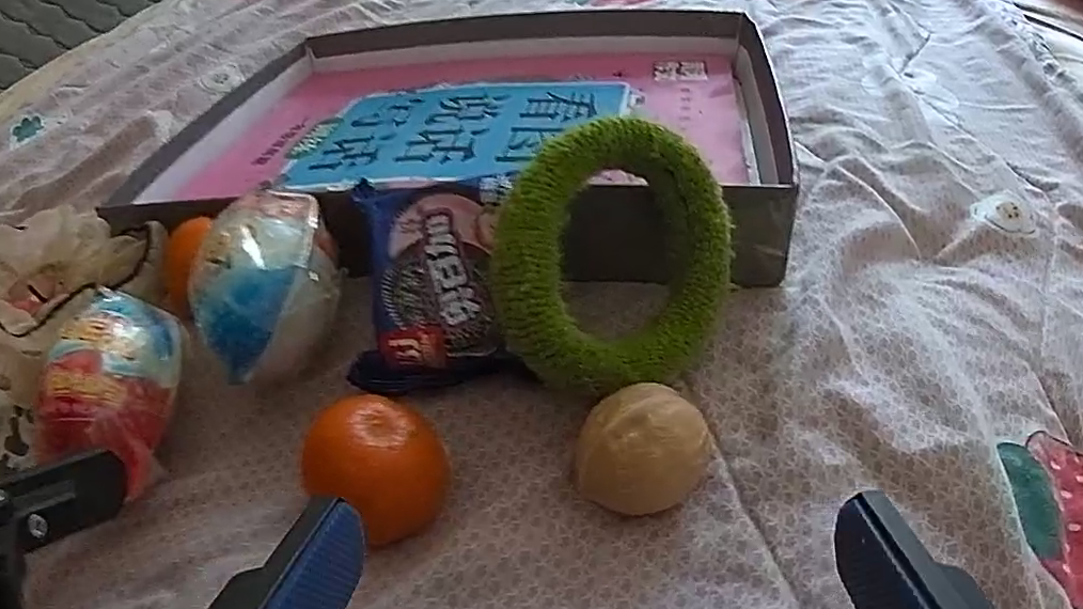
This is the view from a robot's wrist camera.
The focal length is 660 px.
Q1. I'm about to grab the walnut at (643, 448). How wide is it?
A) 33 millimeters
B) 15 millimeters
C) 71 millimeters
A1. A

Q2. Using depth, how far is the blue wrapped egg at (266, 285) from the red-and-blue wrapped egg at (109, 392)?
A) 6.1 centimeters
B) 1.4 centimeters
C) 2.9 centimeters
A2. A

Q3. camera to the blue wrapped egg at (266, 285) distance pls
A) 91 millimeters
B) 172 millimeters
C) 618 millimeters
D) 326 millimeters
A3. B

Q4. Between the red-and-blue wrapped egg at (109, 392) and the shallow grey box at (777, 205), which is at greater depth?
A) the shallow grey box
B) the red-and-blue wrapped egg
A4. A

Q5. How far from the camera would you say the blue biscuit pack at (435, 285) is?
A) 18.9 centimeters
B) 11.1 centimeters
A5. A

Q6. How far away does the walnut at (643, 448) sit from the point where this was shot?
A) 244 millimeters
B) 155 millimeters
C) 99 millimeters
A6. B

